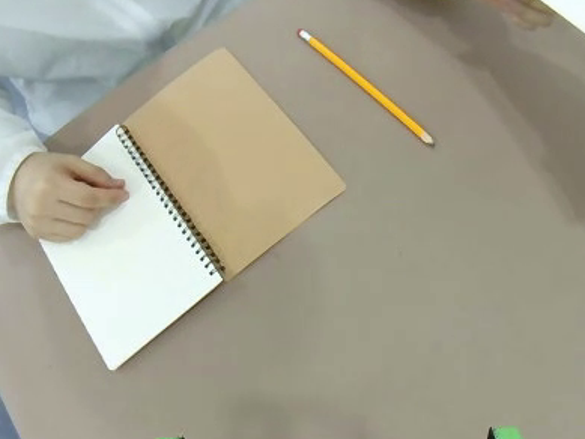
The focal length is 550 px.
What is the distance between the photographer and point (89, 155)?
1.793 ft

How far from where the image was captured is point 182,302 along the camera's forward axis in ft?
1.605

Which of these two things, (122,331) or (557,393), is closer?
(557,393)

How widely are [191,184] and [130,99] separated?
13.0 cm

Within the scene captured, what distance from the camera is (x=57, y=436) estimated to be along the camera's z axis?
0.485 metres

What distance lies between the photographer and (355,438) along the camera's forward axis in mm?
437

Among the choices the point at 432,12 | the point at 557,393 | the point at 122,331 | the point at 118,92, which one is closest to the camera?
the point at 557,393

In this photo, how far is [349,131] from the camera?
50.8 cm

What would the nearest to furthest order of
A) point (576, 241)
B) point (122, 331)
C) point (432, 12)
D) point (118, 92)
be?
1. point (576, 241)
2. point (122, 331)
3. point (432, 12)
4. point (118, 92)

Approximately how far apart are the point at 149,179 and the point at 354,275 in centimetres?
21.9

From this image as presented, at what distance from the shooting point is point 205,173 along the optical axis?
522 millimetres

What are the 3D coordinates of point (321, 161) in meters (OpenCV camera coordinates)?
(0.026, -0.054, 0.504)

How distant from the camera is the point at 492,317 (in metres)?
0.442

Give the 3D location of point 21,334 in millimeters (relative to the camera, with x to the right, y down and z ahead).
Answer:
(-288, 116, 520)

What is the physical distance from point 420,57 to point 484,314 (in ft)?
0.838

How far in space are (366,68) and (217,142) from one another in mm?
163

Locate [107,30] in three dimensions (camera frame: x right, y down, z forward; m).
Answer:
(-0.203, -0.212, 0.558)

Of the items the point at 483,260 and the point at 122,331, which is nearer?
the point at 483,260

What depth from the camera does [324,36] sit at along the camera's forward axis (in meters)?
0.540

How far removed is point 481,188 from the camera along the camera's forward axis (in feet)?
1.549

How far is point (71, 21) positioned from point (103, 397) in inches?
15.38

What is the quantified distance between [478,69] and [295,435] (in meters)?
0.385

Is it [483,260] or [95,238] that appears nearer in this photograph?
[483,260]
